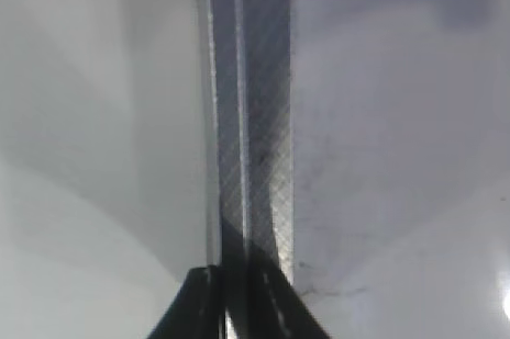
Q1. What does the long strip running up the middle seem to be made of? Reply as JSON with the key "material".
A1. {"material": "metal"}

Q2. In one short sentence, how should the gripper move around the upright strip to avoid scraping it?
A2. Approach slowly and keep the fingertips from dragging along its surface.

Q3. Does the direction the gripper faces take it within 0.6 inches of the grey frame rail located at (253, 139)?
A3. no

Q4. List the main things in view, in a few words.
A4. Dark gripper fingers, long grey strip, pale smooth surfaces

